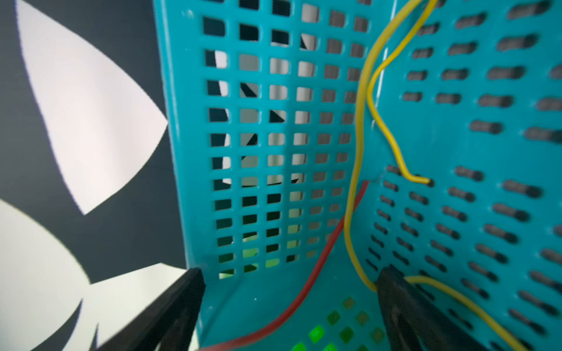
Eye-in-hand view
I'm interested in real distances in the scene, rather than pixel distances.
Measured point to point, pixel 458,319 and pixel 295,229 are 81 mm apart.
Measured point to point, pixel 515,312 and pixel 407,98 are 87 mm apart.
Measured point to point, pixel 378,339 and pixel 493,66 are 127 mm apart.
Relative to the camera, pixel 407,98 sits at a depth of 93 mm.
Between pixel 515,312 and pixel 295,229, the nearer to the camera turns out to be pixel 515,312.
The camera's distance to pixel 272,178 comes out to 105 mm.
